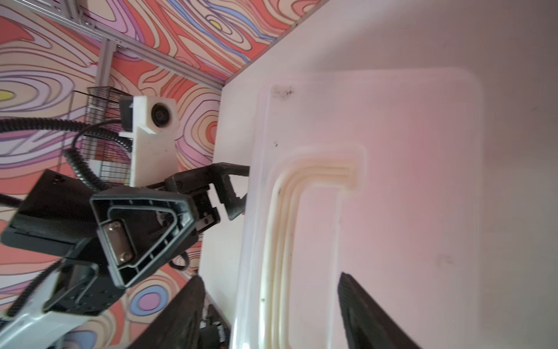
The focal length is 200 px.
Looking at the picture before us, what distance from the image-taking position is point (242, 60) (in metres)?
0.670

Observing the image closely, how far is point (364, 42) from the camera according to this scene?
31.2 centimetres

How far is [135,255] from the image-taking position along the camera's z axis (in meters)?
0.137

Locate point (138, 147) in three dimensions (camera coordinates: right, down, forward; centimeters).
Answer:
(-12.1, -2.3, 18.2)

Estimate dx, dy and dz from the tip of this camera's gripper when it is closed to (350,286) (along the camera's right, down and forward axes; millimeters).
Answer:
(35, -7, -13)

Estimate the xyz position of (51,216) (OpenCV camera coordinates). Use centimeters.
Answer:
(-19.6, 3.6, 17.6)

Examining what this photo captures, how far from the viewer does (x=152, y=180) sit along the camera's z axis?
0.197m

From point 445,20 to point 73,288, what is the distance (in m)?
0.513

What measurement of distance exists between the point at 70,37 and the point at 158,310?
88.2 centimetres

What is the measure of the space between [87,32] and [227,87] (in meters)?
0.431

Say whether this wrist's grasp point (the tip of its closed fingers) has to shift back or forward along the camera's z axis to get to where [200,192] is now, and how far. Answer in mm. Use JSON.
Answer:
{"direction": "forward", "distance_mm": 130}

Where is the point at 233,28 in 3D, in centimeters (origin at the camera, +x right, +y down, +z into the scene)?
(-9.8, -38.1, 54.5)

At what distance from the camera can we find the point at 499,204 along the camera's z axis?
0.179m

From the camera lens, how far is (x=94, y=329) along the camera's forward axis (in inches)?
24.11

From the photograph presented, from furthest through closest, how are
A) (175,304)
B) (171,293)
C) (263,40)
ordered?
(171,293) > (263,40) > (175,304)

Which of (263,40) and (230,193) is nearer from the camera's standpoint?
(230,193)

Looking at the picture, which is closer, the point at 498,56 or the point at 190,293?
the point at 190,293

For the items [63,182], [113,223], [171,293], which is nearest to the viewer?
[113,223]

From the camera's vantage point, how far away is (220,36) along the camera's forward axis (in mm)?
585

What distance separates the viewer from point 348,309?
8.3cm

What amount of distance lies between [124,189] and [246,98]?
53.6cm

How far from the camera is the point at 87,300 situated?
0.221m

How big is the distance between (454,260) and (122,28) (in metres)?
0.926

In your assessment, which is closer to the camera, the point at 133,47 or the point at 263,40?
the point at 263,40

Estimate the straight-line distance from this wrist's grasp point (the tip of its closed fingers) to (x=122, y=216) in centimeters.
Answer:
11.1

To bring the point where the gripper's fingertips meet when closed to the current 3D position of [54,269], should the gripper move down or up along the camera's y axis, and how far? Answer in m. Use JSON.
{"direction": "down", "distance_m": 0.058}

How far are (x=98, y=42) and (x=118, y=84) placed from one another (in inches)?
4.71
